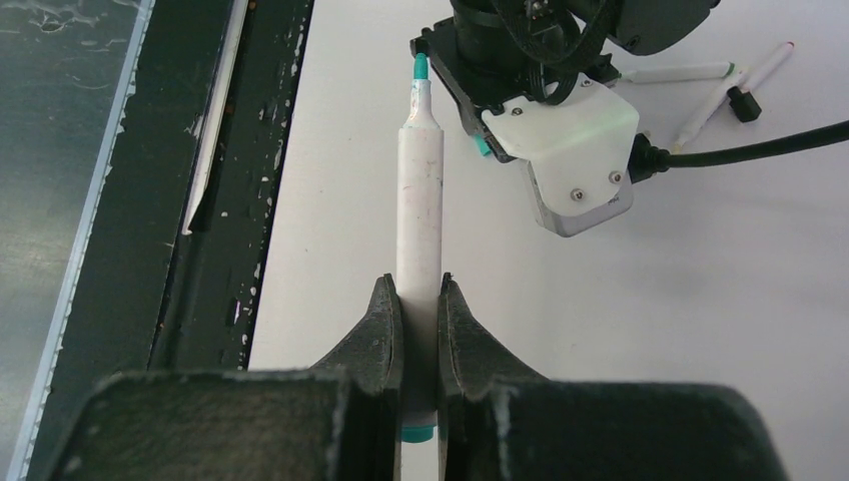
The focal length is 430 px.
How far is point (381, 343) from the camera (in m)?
0.091
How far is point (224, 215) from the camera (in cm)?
31.2
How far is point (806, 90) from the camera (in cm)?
38.7
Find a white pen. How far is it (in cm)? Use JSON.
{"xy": [416, 255], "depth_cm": 11.5}
